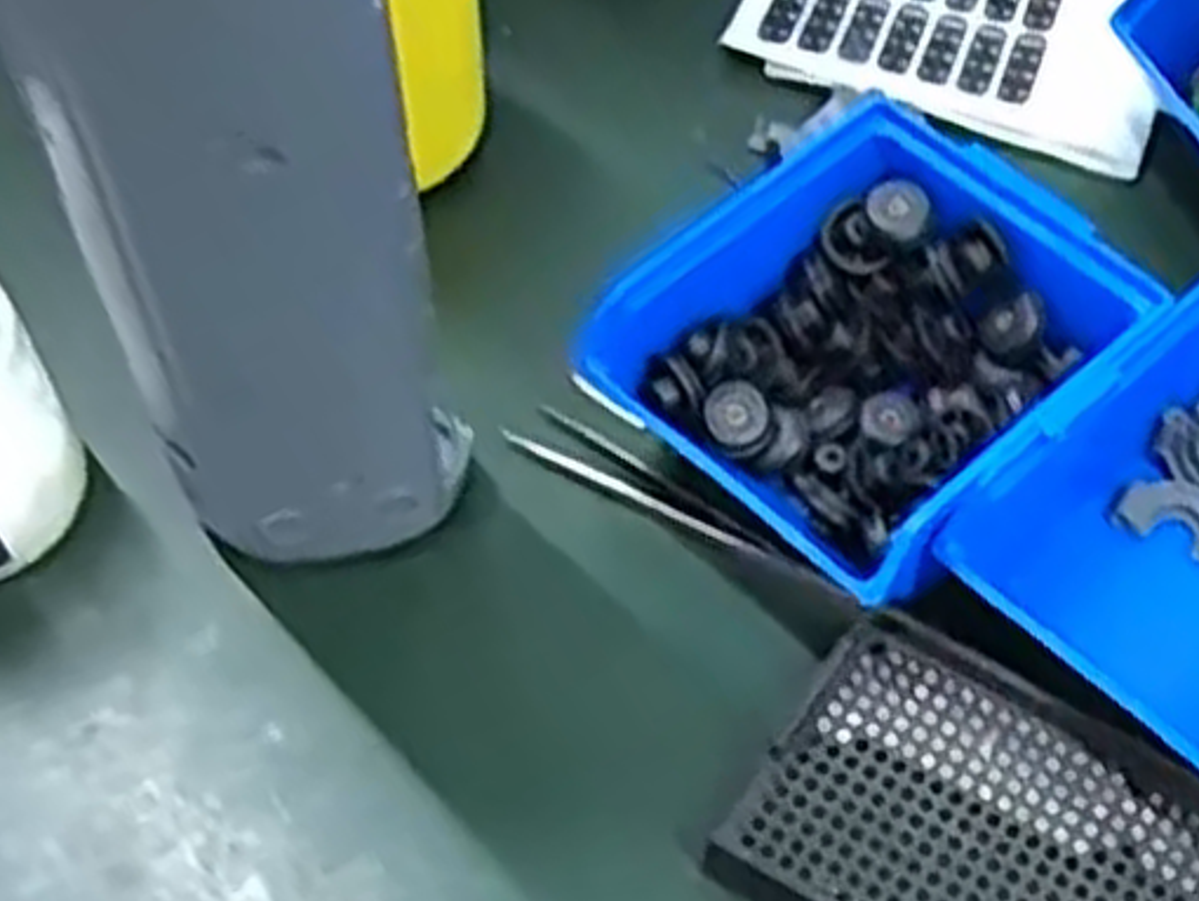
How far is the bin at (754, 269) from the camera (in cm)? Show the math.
Opposite edges: (1002, 159), (719, 488)
Real size ≈ 13.0 cm
Size in pixels = √((1002 − 719)² + (488 − 159)²) = 434 px
Focal length ≈ 1630 px
Distance = focal length × real size / size in pixels = 1630 × 13.0 / 434 = 48.8 cm
